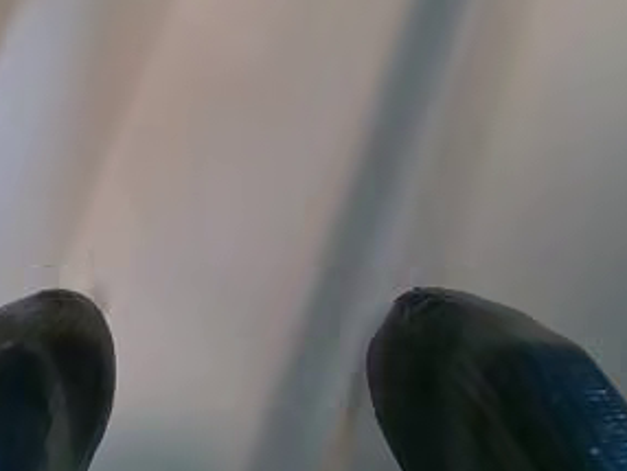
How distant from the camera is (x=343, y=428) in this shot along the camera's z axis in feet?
0.354

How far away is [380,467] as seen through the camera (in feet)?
0.344

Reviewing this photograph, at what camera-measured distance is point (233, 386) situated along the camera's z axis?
114 mm

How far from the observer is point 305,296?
0.381ft

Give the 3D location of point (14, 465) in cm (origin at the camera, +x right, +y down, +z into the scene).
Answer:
(-2.2, 1.7, 6.4)

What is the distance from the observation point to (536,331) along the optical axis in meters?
0.085

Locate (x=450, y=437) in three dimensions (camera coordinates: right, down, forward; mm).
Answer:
(12, 18, 83)

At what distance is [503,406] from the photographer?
74 millimetres

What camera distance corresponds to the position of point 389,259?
0.377 feet

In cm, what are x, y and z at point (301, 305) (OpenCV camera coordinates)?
(-0.2, 0.9, 11.6)

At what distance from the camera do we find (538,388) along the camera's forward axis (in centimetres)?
7.3

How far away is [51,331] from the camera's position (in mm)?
81
